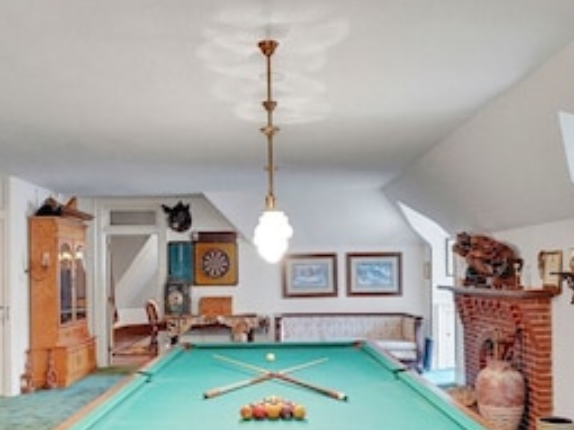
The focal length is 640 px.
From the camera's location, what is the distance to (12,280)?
6837 millimetres

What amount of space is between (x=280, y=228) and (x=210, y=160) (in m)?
2.98

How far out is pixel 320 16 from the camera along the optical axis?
2.71 metres

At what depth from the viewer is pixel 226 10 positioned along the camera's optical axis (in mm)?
2622

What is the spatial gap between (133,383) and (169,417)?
64 cm

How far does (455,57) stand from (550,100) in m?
0.73

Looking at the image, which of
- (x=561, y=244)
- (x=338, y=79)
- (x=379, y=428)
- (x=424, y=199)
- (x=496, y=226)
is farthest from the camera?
(x=424, y=199)

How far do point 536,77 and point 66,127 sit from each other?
3.13 meters

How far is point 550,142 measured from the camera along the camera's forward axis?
3.96m

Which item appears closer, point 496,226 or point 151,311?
point 496,226

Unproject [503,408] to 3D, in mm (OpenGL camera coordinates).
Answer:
(1718, -1550, -4980)

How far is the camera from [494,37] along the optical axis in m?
3.00

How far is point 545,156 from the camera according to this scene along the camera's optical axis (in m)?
4.12

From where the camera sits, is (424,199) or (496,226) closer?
(496,226)

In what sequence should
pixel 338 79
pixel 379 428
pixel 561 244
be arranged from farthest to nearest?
pixel 561 244
pixel 338 79
pixel 379 428

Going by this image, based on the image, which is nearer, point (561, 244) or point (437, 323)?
point (561, 244)

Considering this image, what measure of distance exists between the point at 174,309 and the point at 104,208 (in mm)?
1731

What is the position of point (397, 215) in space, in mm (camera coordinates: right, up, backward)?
(1463, -26, -8525)

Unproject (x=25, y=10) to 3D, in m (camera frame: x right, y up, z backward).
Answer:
(-1.04, 0.80, -2.60)

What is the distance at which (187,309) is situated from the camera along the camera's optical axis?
8.84 meters

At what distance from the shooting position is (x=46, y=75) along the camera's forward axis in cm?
344

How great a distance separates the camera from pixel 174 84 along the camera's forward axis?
3609 millimetres

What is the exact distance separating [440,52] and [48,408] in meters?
4.95
